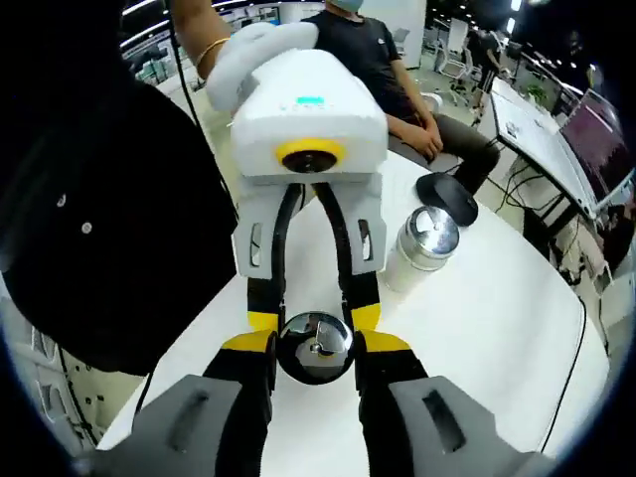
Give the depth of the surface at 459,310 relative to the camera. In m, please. 0.180 m.
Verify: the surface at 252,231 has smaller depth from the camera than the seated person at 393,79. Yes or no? yes
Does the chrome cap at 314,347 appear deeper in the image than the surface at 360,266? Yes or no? no
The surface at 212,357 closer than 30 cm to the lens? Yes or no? yes
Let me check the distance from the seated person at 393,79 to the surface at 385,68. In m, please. roughly 0.056 m
